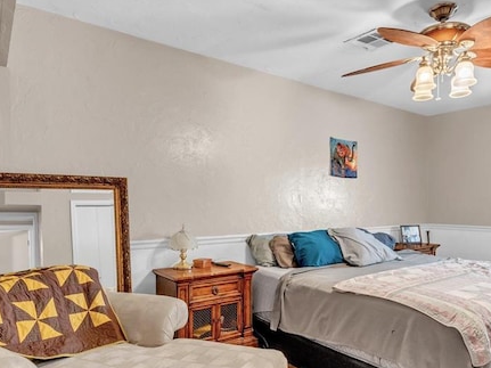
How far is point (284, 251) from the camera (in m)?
3.379
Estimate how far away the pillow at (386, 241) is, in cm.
409.4
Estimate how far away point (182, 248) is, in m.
2.875
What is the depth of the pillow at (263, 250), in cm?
341.4
